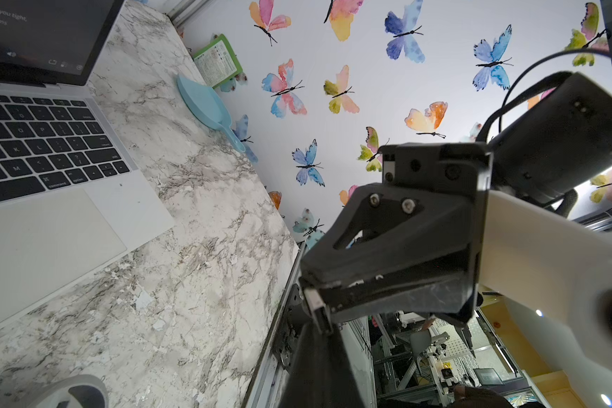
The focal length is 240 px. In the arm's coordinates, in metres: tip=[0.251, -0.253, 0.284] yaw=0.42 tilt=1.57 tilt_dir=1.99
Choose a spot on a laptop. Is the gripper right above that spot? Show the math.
Laptop: at (69, 206)
Going straight down, the gripper lands at: (318, 334)
Offset right in the image ≈ -0.111 m
Offset up in the image ≈ 0.169 m
Image right, in the arm's axes = (cos(yaw), sin(yaw)) = (cos(0.42), sin(0.42)) = (0.913, 0.408)
Image up, in the arm's axes = (-sin(yaw), cos(yaw)) = (-0.408, 0.913)
Move = offset right × image right + offset up × image up = -0.111 × (0.913, 0.408) + 0.169 × (-0.408, 0.913) = (-0.170, 0.109) m
Goal = tip + move = (0.251, -0.253) + (-0.170, 0.109) = (0.081, -0.144) m
Length of the move = √((-0.170)² + 0.109²) = 0.202 m
Lined up (within 0.02 m)? 0.202 ≥ 0.02, so no
